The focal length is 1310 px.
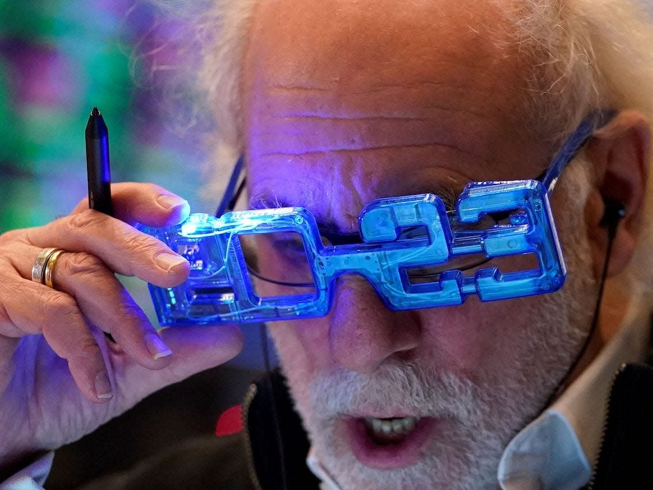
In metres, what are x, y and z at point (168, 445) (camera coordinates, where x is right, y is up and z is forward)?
(-0.39, -0.49, 3.24)

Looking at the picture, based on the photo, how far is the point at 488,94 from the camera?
1.66m

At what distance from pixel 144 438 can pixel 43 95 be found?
0.98 metres

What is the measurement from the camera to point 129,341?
5.23ft

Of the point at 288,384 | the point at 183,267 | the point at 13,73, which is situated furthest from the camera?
the point at 13,73

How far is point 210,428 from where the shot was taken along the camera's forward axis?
11.2 ft

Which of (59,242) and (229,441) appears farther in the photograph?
(229,441)

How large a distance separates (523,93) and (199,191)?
0.85 m

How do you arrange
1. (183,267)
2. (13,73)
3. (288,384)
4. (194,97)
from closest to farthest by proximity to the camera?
(183,267) < (288,384) < (194,97) < (13,73)

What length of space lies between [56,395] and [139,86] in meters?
1.91

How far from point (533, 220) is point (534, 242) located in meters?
0.03

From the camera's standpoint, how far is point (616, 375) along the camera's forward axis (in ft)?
5.52

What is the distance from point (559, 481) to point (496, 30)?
1.96 ft

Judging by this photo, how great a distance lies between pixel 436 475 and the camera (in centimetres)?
168

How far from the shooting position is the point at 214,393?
3.42m

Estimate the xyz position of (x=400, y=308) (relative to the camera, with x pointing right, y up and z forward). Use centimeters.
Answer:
(9, -8, 158)

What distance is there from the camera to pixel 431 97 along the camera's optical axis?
5.34 ft

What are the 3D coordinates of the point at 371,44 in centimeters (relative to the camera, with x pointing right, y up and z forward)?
(6, 26, 166)

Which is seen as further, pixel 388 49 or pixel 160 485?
pixel 160 485

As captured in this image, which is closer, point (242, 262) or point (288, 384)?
point (242, 262)

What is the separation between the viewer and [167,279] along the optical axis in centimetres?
153

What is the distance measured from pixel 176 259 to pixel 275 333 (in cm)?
33

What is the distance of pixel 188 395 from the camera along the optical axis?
11.2 ft
